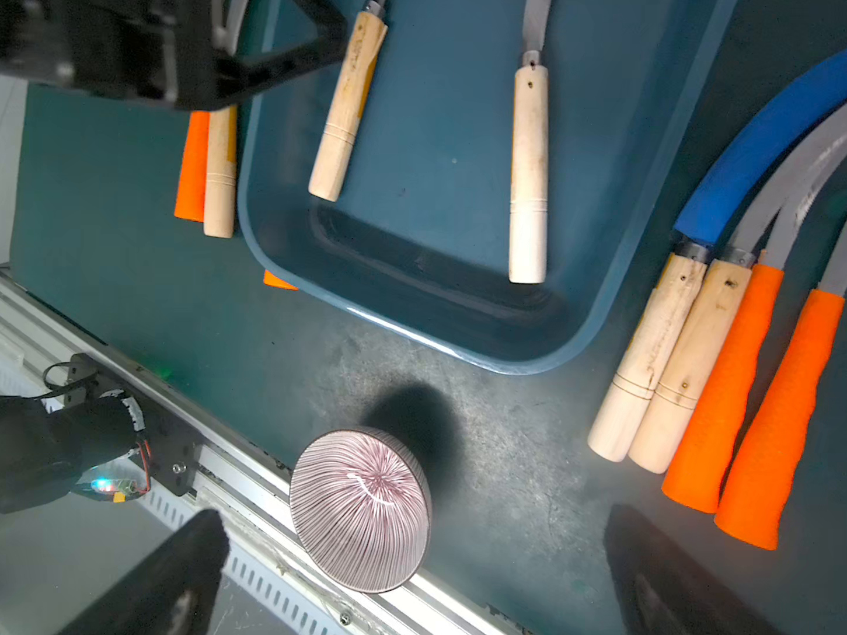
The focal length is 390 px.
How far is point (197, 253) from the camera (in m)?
0.39
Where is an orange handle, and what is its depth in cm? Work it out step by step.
Position in the image: (757, 488)
Edge pixels: (743, 540), (813, 290)
Size in pixels = √((813 − 743)² + (540 − 290)²) = 260 px
Physical size ≈ 14.4 cm
Distance from the camera = focal length × physical size ÷ size in pixels = 390 × 14.4 ÷ 260 = 21.6 cm
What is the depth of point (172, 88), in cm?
11.6
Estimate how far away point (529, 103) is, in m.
0.25
